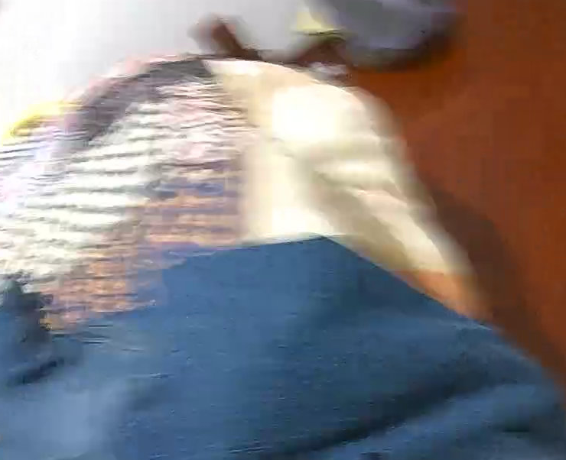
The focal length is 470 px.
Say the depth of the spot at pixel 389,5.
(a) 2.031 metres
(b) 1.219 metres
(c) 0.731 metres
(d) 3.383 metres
(b)
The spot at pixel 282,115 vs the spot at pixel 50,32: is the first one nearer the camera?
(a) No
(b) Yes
(b)
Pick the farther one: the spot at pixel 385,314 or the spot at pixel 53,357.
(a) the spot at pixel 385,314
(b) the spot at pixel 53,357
(b)
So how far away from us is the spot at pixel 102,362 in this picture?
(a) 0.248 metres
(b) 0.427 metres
(a)
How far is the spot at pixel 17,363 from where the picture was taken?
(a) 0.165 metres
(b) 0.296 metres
(b)
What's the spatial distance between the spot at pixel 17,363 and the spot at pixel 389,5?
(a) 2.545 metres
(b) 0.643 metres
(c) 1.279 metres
(c)
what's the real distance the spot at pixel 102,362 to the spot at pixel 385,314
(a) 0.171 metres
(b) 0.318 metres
(a)
